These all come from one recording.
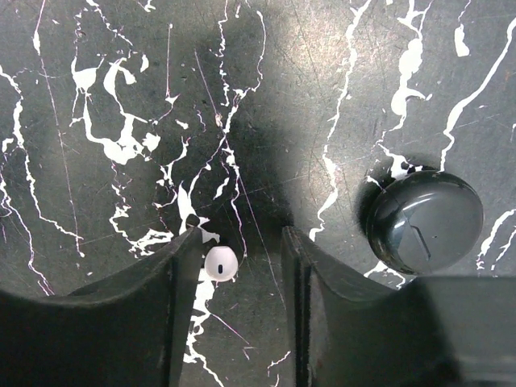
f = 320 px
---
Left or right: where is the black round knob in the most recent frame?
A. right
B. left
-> A.
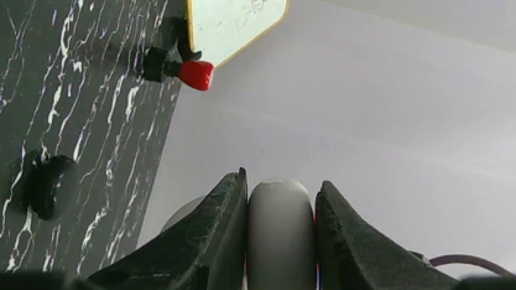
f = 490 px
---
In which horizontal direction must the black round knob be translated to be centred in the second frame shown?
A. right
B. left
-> A.
